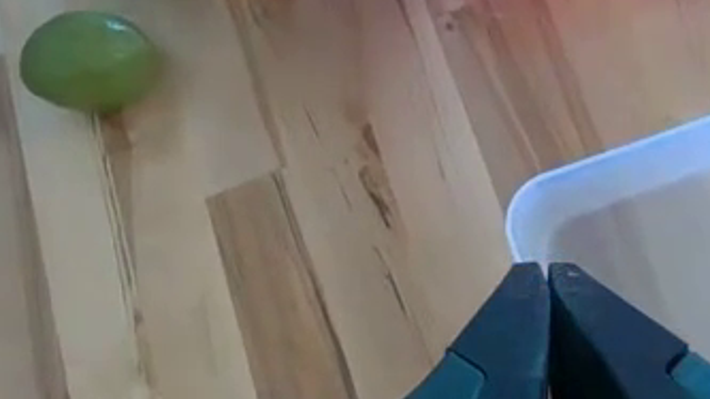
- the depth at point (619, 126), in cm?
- 29.3 centimetres
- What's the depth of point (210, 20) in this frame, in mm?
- 370 millimetres
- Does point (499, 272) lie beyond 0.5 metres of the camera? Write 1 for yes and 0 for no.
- 0
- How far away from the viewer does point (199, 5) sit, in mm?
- 374 millimetres
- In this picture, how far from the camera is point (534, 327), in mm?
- 78 millimetres
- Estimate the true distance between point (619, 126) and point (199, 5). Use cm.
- 22.2 centimetres
